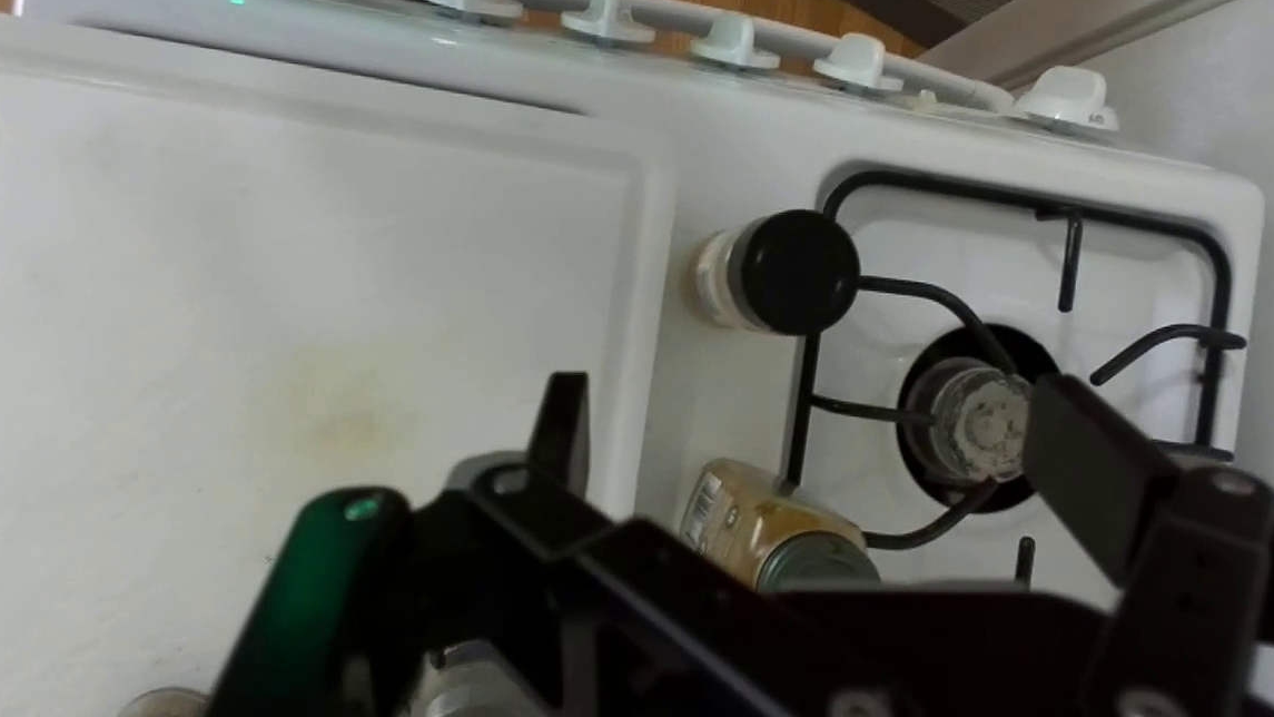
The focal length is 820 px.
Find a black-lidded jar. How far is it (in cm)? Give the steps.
Position in the image: (800, 272)
Opposite edges: (759, 218), (792, 336)
Span in pixels = sqrt((792 - 759)**2 + (336 - 218)**2) = 123 px
Physical span ~ 4.4 cm
Depth = focal length * physical span / span in pixels = 820 * 4.4 / 123 = 29.3 cm
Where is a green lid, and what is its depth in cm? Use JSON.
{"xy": [821, 563], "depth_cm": 28.9}
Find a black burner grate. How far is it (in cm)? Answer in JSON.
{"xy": [1222, 284], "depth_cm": 48.3}
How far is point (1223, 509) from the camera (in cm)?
11.0
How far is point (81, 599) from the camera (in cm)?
30.6
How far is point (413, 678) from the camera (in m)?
0.109
